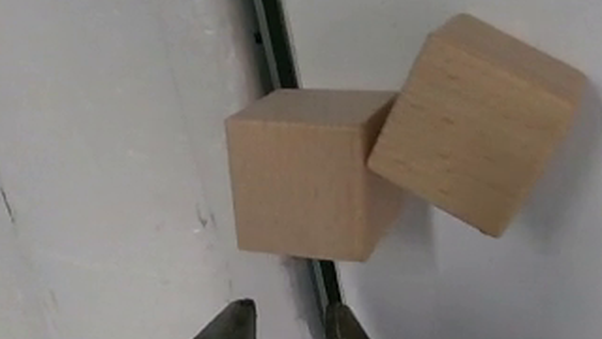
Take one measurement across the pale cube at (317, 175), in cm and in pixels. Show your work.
True span ≈ 3.1 cm
Endpoints: (230, 175), (377, 175)
Span in pixels = 377 - 230 = 147 px
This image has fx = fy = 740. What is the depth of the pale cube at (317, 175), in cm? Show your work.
Distance = focal length · true span / span in pixels = 740 · 3.1 / 147 = 15.6 cm
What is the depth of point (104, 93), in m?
0.19
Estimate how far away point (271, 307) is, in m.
0.20
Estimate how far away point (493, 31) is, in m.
0.15
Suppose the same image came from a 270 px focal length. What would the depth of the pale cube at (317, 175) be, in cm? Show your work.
Distance = focal length · true span / span in pixels = 270 · 3.1 / 147 = 5.7 cm
